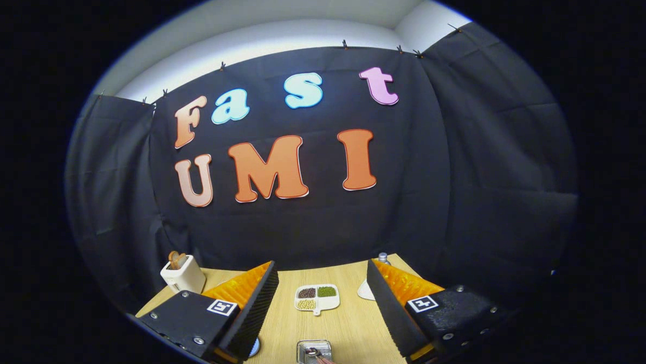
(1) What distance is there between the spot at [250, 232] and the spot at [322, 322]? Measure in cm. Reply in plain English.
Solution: Going straight from the spot at [250, 232] to the spot at [322, 322] covers 60cm.
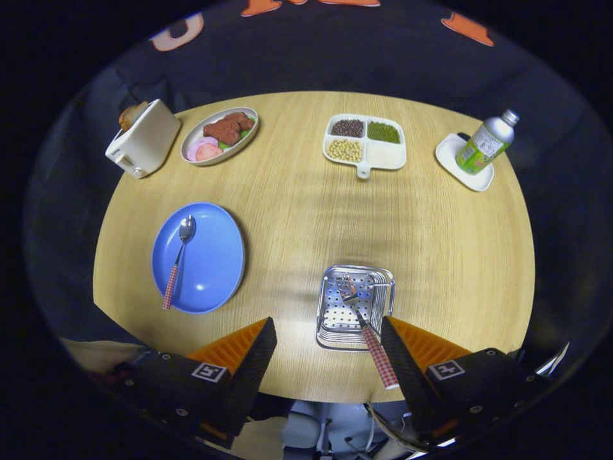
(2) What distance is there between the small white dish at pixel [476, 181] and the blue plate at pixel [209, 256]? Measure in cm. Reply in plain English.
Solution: Going straight from the small white dish at pixel [476, 181] to the blue plate at pixel [209, 256] covers 52cm.
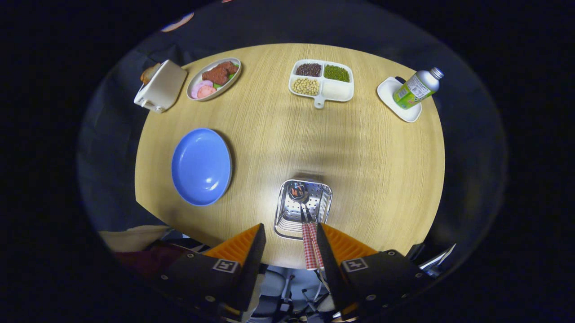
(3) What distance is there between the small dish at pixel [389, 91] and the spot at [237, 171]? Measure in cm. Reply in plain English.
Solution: Going straight from the small dish at pixel [389, 91] to the spot at [237, 171] covers 44cm.
